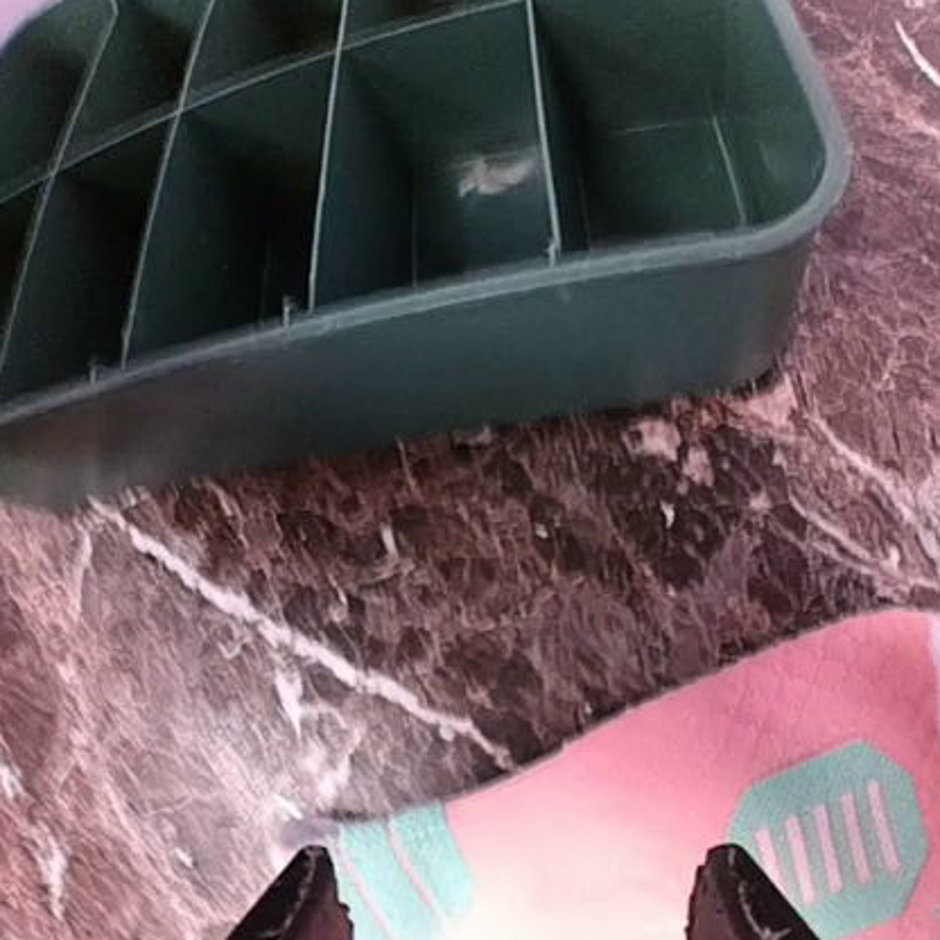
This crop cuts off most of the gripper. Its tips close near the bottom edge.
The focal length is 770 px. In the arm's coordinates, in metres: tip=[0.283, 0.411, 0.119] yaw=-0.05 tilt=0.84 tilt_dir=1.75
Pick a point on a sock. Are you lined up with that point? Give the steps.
Sock: at (875, 753)
Where the gripper would land if it went straight down: (608, 881)
Offset right in the picture ~ 0.066 m
Offset up in the picture ~ 0.026 m
Picture right, in the arm's axes = (cos(yaw), sin(yaw)) = (cos(-0.05), sin(-0.05)) = (0.999, -0.050)
Picture up, in the arm's axes = (-sin(yaw), cos(yaw)) = (0.050, 0.999)
Move = offset right * picture right + offset up * picture up = 0.066 * (0.999, -0.050) + 0.026 * (0.050, 0.999) = (0.067, 0.023) m
New position = tip + move = (0.283, 0.411) + (0.067, 0.023) = (0.350, 0.434) m
Distance to move = sqrt(0.067**2 + 0.023**2) = 0.071 m
Lined up (within 0.02 m)? 0.071 >= 0.02, so no
